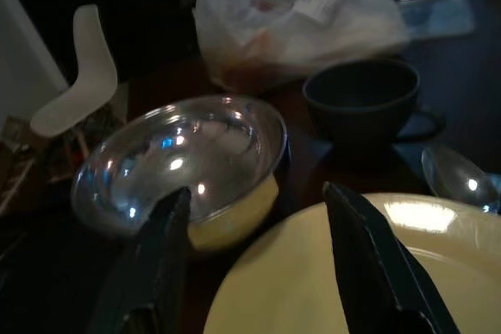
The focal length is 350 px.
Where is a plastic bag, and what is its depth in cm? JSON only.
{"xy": [287, 15], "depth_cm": 44.2}
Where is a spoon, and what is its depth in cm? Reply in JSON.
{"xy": [454, 179], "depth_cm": 25.1}
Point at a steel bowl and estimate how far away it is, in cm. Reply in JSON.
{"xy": [216, 145], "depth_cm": 30.8}
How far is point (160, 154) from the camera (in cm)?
31.1
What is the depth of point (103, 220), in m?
0.248
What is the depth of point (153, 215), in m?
0.091
